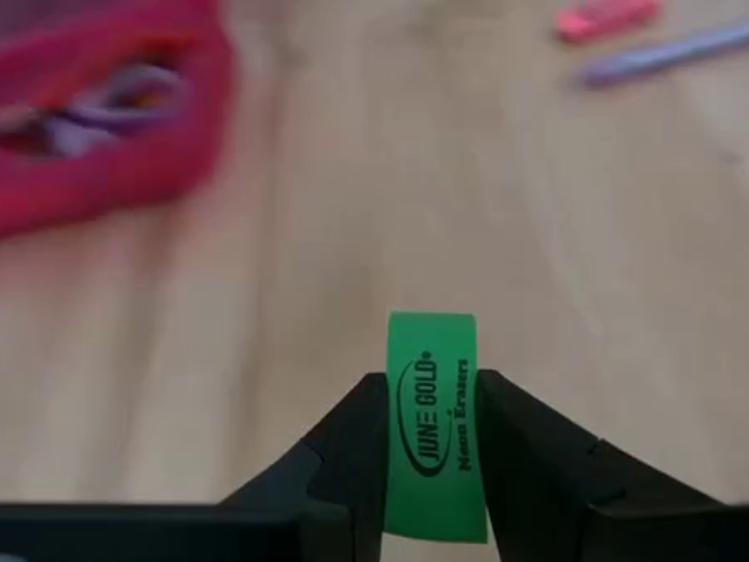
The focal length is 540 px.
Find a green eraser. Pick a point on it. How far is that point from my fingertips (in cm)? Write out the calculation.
Where the fingertips would meet: pixel (426, 392), depth ≈ 10.9 cm
Green eraser: pixel (434, 421), depth ≈ 10.1 cm
Forward = object depth - fingertip depth = 10.1 - 10.9 = -0.8 cm
Right of the fingertips ≈ 0.1 cm
Down from the fingertips ≈ 0.4 cm
Distance = sqrt(forward^2 + right^2 + down^2) = sqrt((-0.8)^2 + 0.1^2 + 0.4^2) = 0.9 cm
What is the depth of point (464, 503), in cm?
9.5
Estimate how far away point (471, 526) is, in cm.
9.3
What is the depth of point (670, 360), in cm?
16.5
